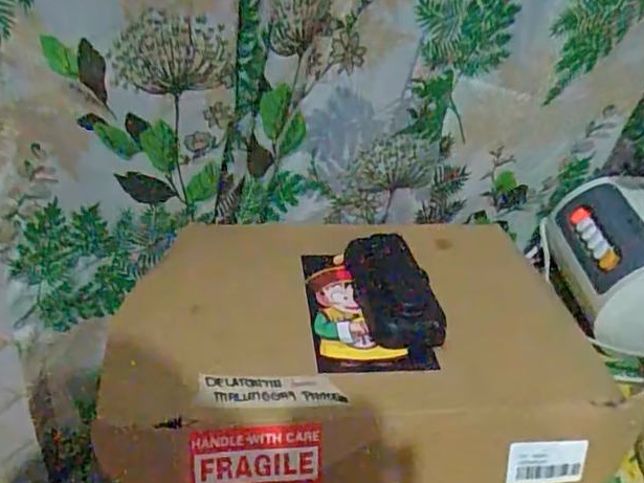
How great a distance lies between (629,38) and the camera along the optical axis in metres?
0.464

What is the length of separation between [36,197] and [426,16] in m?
0.316

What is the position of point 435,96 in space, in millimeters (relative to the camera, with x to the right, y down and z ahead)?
(81, -104, 450)

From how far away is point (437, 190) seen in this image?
555 millimetres

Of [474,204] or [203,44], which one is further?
[474,204]

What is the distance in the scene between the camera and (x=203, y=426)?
0.343 metres

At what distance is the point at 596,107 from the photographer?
20.07 inches

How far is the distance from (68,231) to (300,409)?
0.263m

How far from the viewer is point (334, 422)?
35.5cm

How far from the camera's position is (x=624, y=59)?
47.9 cm

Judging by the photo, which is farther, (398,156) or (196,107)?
(398,156)

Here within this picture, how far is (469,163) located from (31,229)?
14.38 inches

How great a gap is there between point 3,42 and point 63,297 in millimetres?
224

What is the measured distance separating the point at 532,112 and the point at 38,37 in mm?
363

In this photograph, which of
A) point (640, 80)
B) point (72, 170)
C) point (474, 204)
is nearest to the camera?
point (72, 170)

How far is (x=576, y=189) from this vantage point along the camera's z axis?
579mm

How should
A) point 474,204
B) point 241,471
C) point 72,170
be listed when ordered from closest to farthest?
point 241,471 → point 72,170 → point 474,204

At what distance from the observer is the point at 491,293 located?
0.479 m

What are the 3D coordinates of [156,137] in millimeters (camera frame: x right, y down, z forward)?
(-115, -72, 429)

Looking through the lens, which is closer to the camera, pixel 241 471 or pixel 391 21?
pixel 241 471

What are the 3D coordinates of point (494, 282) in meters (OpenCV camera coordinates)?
(0.137, 0.033, 0.491)

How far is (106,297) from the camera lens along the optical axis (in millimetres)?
552

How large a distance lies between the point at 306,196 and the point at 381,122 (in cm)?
9.2
